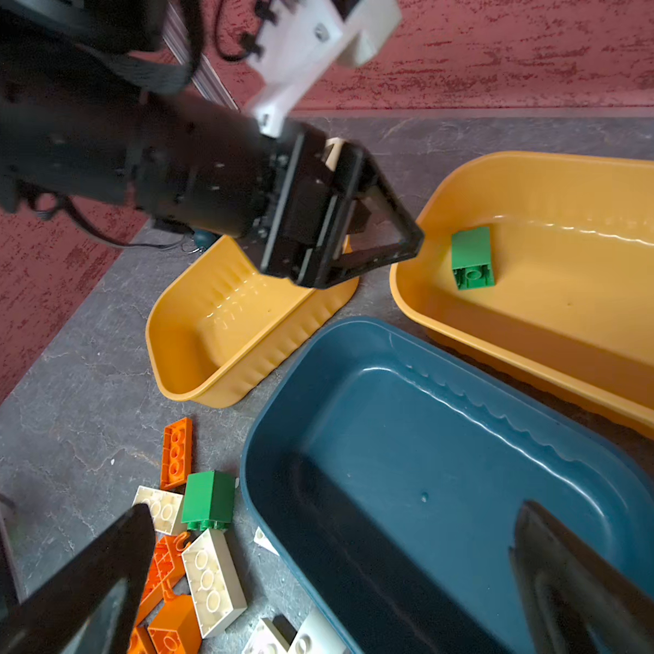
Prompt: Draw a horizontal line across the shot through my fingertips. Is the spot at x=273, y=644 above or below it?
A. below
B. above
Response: A

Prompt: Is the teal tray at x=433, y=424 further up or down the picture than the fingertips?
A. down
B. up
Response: B

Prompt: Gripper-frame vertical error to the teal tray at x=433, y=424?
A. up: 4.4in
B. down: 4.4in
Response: B

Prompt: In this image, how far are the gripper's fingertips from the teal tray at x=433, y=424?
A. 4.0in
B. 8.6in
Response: B

